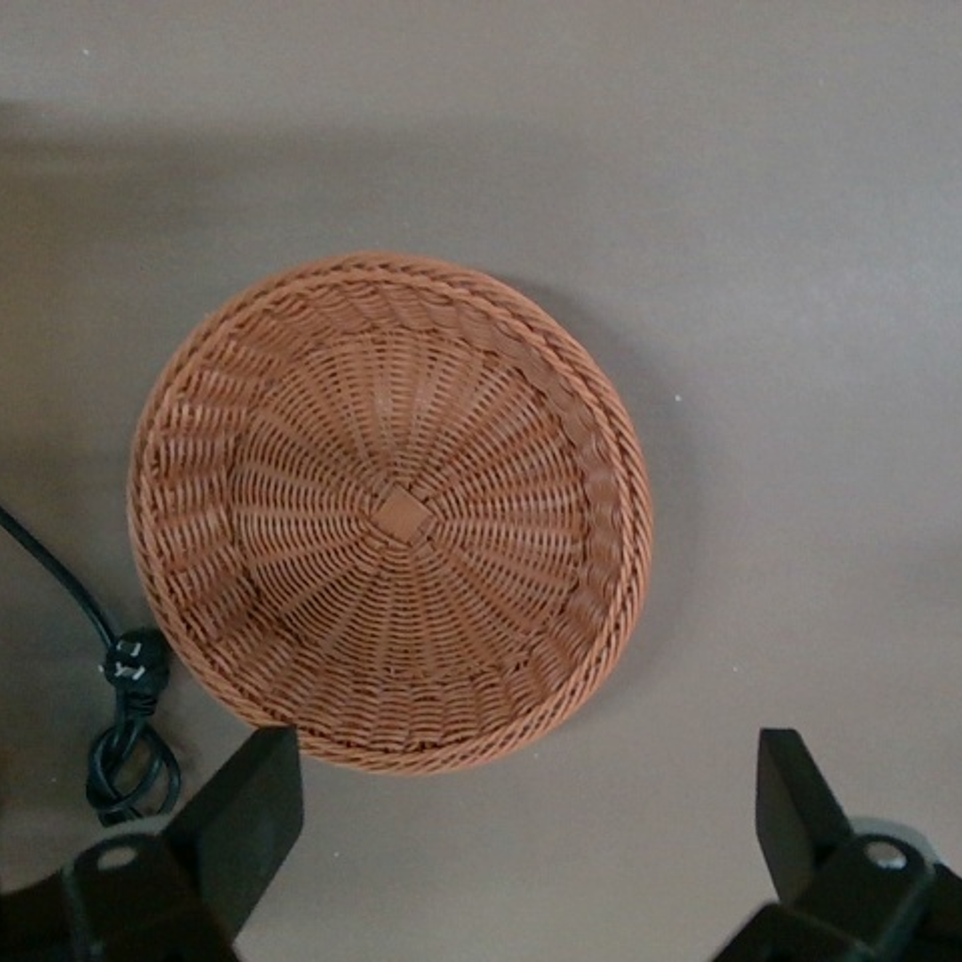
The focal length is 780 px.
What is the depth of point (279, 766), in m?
0.14
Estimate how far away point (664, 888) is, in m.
0.53
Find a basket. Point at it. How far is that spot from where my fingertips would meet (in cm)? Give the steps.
Where the fingertips would meet: at (534, 740), depth: about 16.3 cm
Basket: at (391, 512), depth: about 46.4 cm
Forward = object depth - fingertip depth = 46.4 - 16.3 = 30.1 cm
Right of the fingertips: about -10.8 cm
Down from the fingertips: about -4.0 cm
Total distance = sqrt(forward^2 + right^2 + down^2) = sqrt(30.1^2 + (-10.8)^2 + (-4.0)^2) = 32.2 cm
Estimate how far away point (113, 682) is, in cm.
47.9
